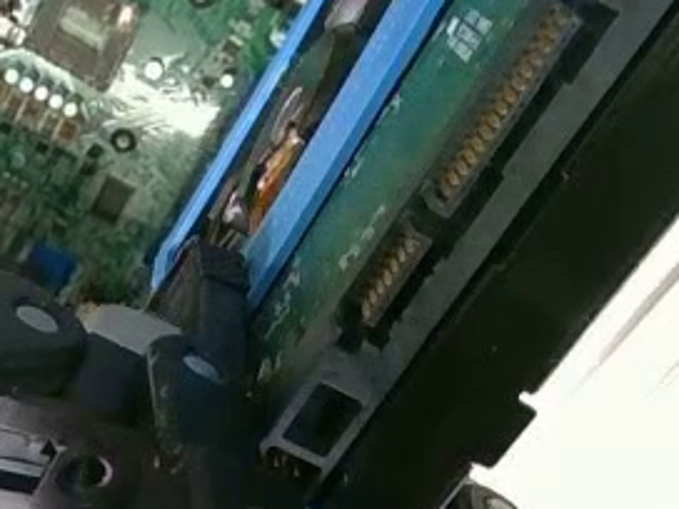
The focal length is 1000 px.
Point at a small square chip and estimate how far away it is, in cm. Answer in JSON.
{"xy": [86, 26], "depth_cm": 43.2}
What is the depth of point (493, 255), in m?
0.114
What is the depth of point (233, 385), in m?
0.120
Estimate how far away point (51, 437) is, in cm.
10.6
